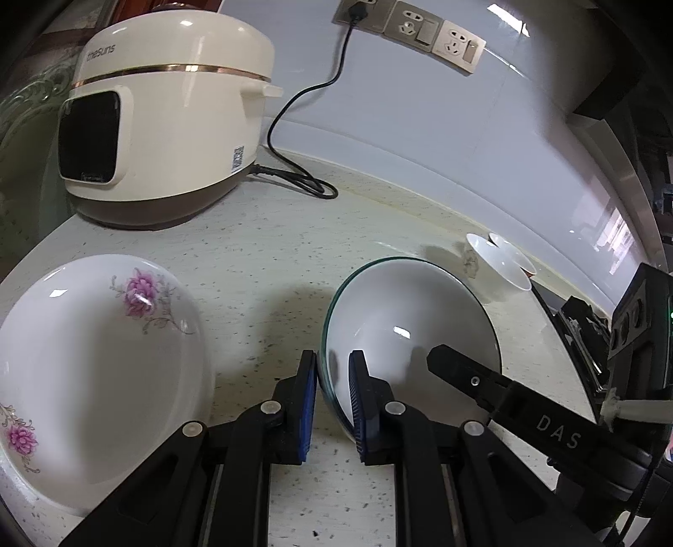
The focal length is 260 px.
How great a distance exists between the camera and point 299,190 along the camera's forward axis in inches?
14.69

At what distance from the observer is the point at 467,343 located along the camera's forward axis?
14.2 centimetres

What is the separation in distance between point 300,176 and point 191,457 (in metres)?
0.426

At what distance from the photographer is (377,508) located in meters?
0.100

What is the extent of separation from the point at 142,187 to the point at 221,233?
95 mm

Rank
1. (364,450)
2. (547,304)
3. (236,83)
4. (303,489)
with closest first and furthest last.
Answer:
(364,450) → (303,489) → (236,83) → (547,304)

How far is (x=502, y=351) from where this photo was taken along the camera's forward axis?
234 millimetres

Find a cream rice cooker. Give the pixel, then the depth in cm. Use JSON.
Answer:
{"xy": [164, 126], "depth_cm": 13.7}

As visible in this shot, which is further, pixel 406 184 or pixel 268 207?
pixel 406 184

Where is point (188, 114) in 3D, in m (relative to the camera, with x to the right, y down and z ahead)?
(-0.112, -0.137, 0.145)

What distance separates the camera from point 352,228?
32.5 centimetres

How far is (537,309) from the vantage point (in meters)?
0.361

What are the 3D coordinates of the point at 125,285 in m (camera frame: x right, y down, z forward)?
(-0.123, -0.002, 0.118)

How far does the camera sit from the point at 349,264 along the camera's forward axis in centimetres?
26.1

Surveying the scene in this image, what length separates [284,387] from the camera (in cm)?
9.3

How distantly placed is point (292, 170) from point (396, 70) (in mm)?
254

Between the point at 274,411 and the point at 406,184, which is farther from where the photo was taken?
the point at 406,184

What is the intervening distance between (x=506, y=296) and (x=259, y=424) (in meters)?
0.295
